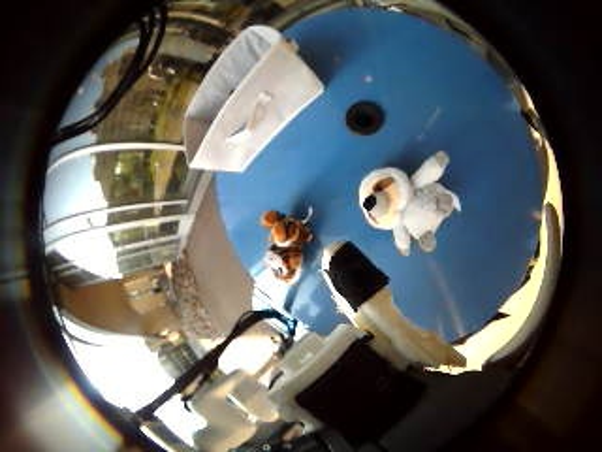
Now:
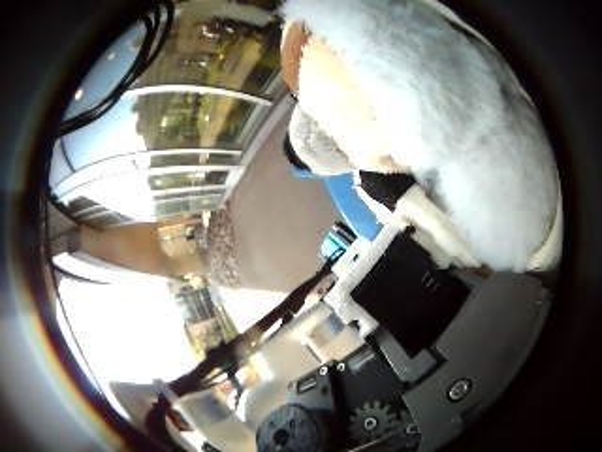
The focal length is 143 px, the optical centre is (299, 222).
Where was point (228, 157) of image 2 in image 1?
[178, 206]
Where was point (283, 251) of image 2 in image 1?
[245, 295]
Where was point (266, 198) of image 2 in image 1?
[218, 244]
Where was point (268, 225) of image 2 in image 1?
[225, 271]
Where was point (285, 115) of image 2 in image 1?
hidden
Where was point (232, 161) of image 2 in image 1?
[181, 209]
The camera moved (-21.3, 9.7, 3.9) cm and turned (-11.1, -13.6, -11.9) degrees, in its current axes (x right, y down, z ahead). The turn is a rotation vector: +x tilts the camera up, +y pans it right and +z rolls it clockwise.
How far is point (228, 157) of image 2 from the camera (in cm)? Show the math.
Match in image 1: (178, 206)
Lens distortion: too large to triangulate
Depth by eye ≈ 237.6 cm
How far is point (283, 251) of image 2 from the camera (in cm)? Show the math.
Match in image 1: (245, 295)
Lens distortion: too large to triangulate
Depth by eye ≈ 210.7 cm
